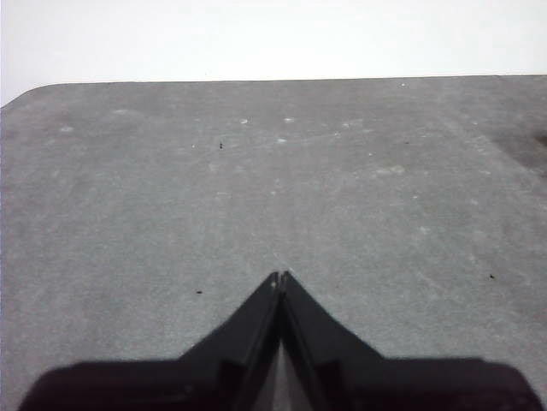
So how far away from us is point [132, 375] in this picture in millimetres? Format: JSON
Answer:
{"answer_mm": 55}
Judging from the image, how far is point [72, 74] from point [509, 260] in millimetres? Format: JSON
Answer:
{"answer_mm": 714}
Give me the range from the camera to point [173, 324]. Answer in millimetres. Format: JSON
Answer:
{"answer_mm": 258}
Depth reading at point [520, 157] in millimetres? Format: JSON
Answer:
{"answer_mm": 451}
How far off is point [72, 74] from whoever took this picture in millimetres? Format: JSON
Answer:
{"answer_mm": 682}
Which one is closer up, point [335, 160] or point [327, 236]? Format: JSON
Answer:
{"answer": "point [327, 236]"}
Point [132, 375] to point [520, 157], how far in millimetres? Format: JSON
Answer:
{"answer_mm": 502}
